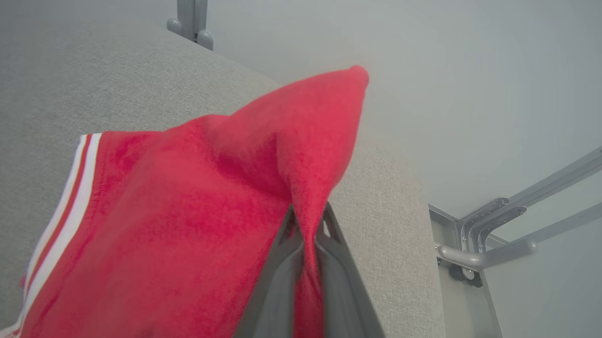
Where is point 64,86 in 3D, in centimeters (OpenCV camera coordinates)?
(-21.2, -7.4, 22.0)

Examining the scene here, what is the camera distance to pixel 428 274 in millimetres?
261

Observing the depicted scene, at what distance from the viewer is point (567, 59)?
437 mm

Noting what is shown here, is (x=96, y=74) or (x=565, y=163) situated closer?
(x=96, y=74)

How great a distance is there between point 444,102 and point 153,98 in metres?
0.580

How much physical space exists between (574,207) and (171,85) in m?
0.934

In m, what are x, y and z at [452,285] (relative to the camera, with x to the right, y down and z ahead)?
(0.467, 0.358, 0.710)

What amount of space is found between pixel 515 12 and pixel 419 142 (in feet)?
1.035

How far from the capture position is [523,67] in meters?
0.472

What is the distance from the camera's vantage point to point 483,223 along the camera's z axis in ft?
2.385

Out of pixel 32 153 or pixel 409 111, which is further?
pixel 409 111

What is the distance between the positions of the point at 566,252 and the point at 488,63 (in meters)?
0.432

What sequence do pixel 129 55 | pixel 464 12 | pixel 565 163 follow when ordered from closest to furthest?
pixel 129 55 < pixel 464 12 < pixel 565 163

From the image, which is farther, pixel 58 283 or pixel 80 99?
pixel 80 99

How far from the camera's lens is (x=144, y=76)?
0.266 metres

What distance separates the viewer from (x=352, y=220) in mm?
256

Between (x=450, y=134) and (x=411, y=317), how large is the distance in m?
0.528

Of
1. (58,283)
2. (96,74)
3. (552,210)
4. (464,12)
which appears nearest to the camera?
(58,283)

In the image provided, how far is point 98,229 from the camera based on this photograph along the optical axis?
165 mm

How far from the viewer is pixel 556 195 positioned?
597mm

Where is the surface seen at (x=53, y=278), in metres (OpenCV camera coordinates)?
(-0.150, 0.066, 0.140)

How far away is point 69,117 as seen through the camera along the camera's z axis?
0.203m

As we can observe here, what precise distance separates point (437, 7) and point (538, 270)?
1.981 ft
